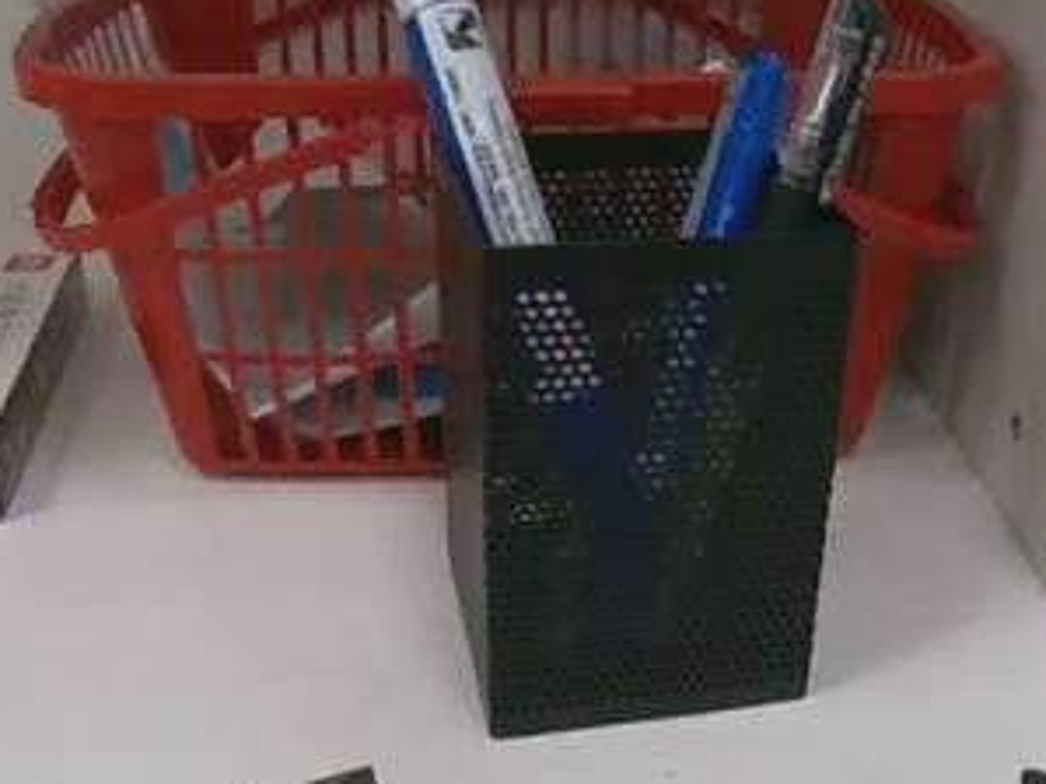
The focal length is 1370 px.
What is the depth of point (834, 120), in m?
0.253
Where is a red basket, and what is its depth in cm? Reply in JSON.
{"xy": [236, 89], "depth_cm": 30.4}
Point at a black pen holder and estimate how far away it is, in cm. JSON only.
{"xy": [645, 376], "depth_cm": 25.9}
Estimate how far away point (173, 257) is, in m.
0.332
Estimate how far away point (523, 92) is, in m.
0.305
